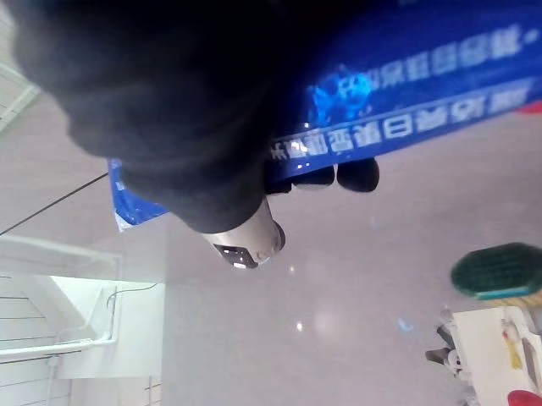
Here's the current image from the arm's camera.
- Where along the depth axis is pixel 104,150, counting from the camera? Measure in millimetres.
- Roughly 62 mm from the viewpoint.
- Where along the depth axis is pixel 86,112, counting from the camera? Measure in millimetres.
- Roughly 51 mm from the viewpoint.
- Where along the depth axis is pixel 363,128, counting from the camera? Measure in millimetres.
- Roughly 78 mm from the viewpoint.
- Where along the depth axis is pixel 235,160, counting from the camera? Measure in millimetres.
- Roughly 66 mm from the viewpoint.
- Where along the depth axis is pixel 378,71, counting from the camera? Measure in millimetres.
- Roughly 68 mm from the viewpoint.
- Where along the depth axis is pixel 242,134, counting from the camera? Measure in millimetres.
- Roughly 63 mm from the viewpoint.
